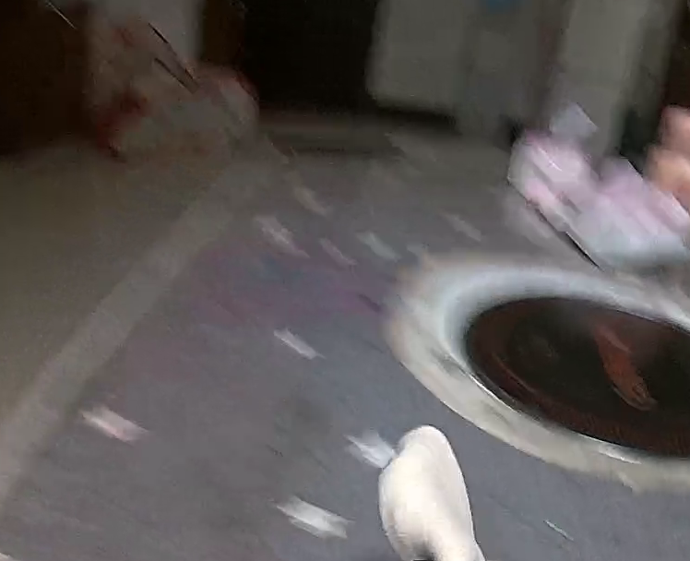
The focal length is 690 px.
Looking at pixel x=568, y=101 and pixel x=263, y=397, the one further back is pixel x=568, y=101.
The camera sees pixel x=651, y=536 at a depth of 0.9 ft.
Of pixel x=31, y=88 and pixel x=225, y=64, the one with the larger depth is pixel x=225, y=64.
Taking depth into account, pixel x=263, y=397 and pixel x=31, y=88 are 11.7 ft apart.
